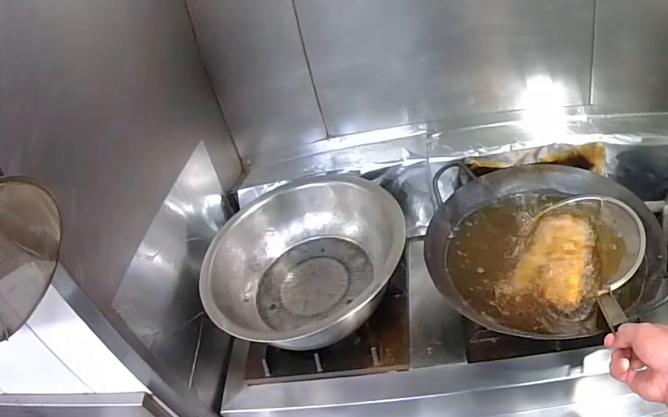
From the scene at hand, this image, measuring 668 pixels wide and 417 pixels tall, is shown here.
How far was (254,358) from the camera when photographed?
0.805 m

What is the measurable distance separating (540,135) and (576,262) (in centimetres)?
30.3

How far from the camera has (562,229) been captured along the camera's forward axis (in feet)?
2.441

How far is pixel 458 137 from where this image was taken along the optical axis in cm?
94.0

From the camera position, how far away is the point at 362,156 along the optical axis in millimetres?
972

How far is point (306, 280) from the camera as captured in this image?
2.750 feet

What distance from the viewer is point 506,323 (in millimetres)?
638

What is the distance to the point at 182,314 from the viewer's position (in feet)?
2.571

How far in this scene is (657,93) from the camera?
0.849m

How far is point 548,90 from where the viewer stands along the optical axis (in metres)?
0.878

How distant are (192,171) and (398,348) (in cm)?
51.0

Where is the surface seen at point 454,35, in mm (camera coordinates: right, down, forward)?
(225, -368, 919)

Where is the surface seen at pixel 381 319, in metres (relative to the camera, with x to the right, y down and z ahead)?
(0.084, 0.200, 0.834)

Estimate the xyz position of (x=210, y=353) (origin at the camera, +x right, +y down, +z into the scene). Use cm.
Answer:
(-24.3, 25.0, 82.8)
